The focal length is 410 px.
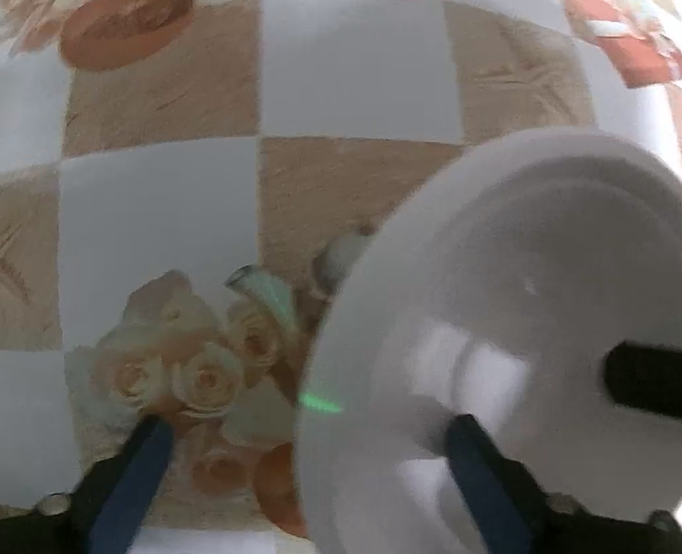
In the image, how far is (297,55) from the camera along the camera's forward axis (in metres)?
0.151

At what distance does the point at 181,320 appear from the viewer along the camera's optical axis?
0.141 m

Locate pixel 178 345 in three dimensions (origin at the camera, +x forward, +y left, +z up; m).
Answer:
(0.141, 0.060, -0.025)

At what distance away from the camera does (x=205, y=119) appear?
0.144 meters

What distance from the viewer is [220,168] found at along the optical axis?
5.72 inches

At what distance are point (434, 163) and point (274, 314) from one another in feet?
0.288

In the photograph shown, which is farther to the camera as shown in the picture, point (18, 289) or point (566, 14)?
point (566, 14)

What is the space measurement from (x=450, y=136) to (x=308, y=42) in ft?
0.234

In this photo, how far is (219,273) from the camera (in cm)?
14.4

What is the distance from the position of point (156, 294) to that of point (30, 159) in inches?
3.41

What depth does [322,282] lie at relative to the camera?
15.1 cm

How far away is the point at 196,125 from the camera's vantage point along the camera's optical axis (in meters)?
0.144

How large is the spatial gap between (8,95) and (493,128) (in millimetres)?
225

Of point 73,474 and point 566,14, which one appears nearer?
point 73,474

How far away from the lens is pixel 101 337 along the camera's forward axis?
13.5 centimetres

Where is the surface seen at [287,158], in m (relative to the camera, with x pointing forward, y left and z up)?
(0.150, 0.020, 0.045)
